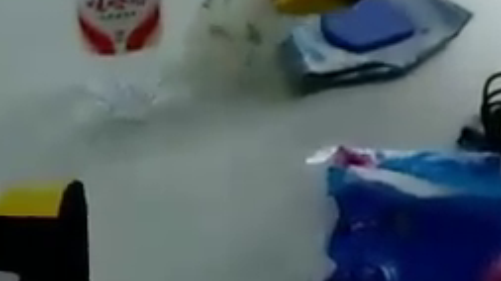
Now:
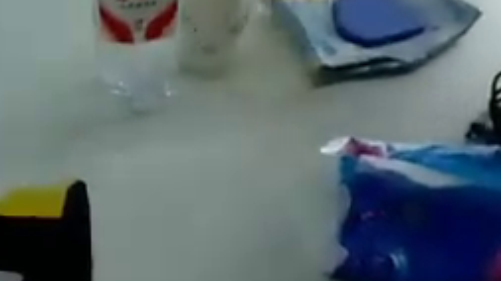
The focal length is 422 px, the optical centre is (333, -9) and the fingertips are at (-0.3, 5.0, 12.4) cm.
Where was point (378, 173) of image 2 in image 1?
[366, 184]
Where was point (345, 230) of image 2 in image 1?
[333, 242]
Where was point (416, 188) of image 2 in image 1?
[406, 199]
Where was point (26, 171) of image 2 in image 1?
[16, 176]
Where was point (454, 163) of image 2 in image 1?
[444, 171]
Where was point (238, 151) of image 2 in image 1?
[225, 162]
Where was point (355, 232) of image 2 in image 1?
[345, 244]
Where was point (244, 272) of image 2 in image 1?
out of view
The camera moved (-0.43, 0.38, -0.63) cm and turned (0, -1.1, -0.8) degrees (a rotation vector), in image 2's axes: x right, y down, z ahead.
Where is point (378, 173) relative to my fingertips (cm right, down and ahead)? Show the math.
Same point in image 1: (366, 184)
Lens distortion: too large to triangulate
Depth by eye ≈ 21.4 cm
Right of the camera ≈ 2.4 cm
Down from the camera ≈ 9.9 cm
From the fingertips = (right, down, depth) - fingertips = (2.4, 9.9, 21.4) - (-0.3, 5.0, 12.4) = (2.7, 4.9, 9.0) cm
Would closing now pinch that exact spot? no
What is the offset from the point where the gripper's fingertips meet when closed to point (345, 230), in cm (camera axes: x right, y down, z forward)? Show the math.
Same point in image 1: (333, 242)
Lens distortion: too large to triangulate
Depth by eye ≈ 20.6 cm
Right of the camera ≈ 0.7 cm
Down from the camera ≈ 13.2 cm
From the fingertips = (right, down, depth) - fingertips = (0.7, 13.2, 20.6) - (-0.3, 5.0, 12.4) = (1.0, 8.2, 8.2) cm
Would closing now pinch that exact spot? no
